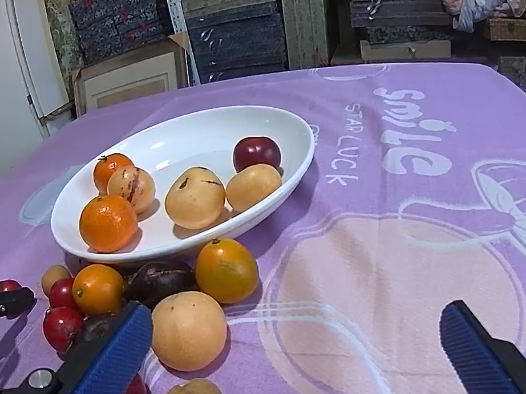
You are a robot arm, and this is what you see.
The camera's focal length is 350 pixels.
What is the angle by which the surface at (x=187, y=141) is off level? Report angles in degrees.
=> 29
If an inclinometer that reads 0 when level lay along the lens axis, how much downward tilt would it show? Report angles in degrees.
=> 32
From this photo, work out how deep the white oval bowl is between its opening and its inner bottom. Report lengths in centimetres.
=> 2.9
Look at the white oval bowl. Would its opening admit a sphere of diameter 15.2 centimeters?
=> yes
